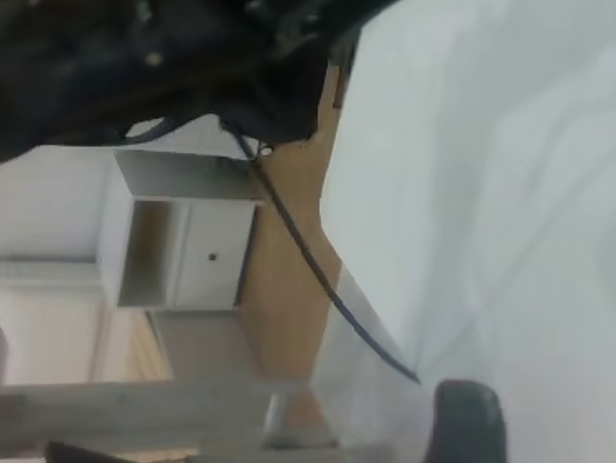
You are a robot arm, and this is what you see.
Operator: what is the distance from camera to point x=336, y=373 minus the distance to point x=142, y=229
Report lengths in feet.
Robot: -6.9
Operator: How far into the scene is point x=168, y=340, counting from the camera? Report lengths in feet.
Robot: 12.8
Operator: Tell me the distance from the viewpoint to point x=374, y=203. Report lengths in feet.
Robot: 2.5
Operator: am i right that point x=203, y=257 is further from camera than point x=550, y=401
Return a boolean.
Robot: true
